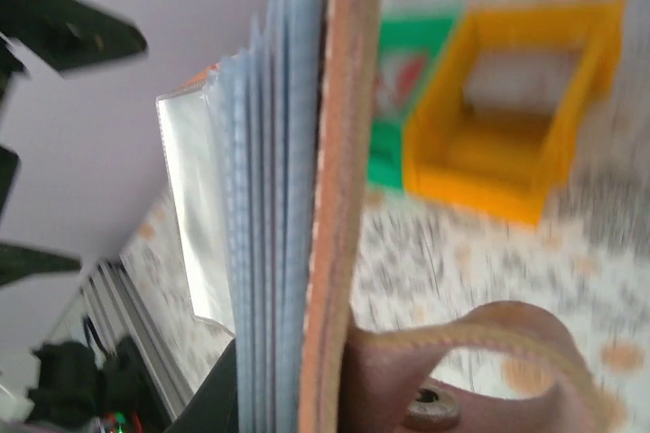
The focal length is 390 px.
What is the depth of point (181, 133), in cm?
14.8
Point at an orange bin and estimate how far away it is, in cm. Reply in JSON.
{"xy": [486, 161], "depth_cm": 37.6}
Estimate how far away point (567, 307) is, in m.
0.295
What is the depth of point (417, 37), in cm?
41.9
